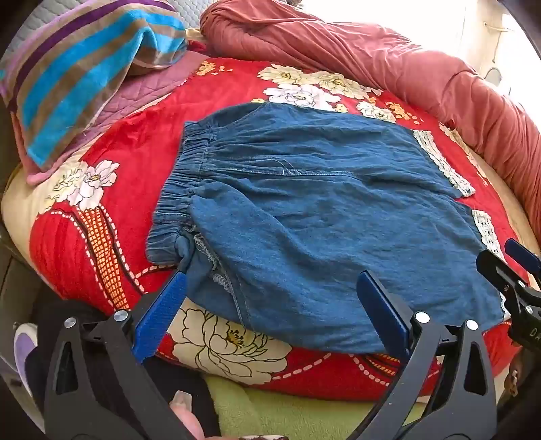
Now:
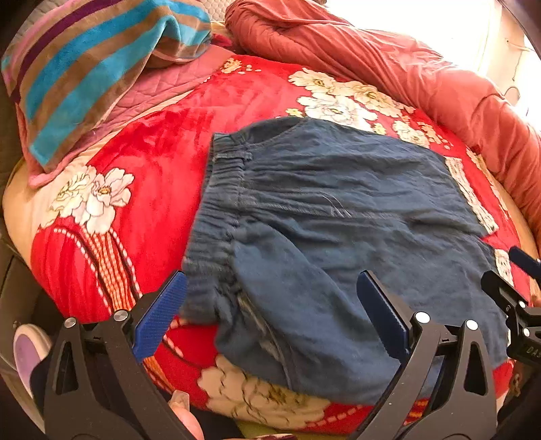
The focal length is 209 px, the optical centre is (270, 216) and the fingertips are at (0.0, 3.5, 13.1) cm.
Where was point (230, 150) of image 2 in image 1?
[198, 134]
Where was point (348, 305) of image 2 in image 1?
[296, 244]
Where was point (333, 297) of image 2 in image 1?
[281, 237]
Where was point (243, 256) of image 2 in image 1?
[200, 205]
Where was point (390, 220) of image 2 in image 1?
[342, 176]
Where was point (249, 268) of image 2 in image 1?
[204, 213]
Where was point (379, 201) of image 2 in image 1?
[331, 162]
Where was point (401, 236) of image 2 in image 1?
[354, 188]
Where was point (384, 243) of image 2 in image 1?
[335, 194]
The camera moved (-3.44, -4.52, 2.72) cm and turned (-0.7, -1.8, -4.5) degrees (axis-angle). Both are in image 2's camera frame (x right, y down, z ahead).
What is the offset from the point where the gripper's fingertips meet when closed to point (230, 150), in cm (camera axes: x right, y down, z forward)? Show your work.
Match in image 1: (198, 134)
Lens distortion: too large to triangulate
Estimated depth ~ 22.9 cm
Right of the camera ~ -4.5 cm
Down from the camera ~ -7.6 cm
Offset = (right, down, depth) - fingertips = (-4.5, -7.6, 22.9) - (0.0, 3.5, 13.1) = (-4.5, -11.1, 9.8) cm
Would the fingertips close on that exact spot? no
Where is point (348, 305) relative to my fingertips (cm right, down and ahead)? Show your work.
Match in image 1: (296, 244)
Lens distortion: too large to triangulate
Estimated depth ~ 13.9 cm
Right of the camera ~ 5.9 cm
Down from the camera ~ 6.7 cm
Offset = (right, down, depth) - fingertips = (5.9, 6.7, 13.9) - (0.0, 3.5, 13.1) = (5.9, 3.2, 0.8) cm
Would the fingertips close on that exact spot? no
